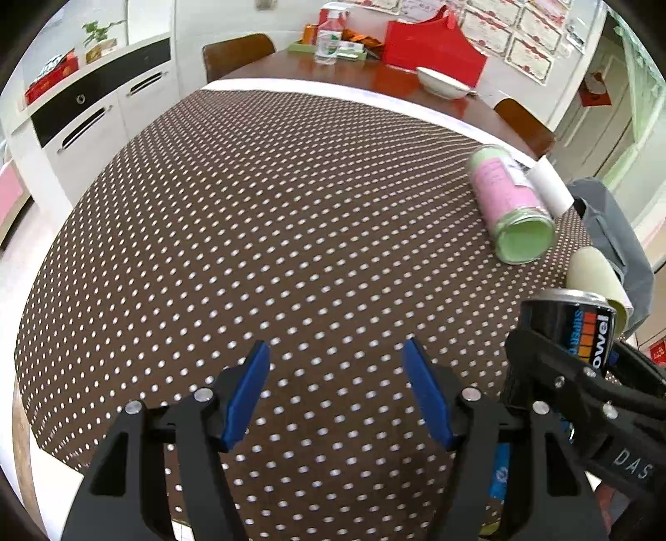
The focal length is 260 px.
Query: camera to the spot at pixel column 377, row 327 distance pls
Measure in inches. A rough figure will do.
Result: 6
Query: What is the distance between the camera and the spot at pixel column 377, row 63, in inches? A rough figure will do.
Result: 26
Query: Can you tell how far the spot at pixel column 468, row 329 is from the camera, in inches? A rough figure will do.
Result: 7
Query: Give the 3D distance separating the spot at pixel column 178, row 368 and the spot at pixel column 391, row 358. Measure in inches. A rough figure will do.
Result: 5
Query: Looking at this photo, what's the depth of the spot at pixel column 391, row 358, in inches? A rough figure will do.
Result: 6
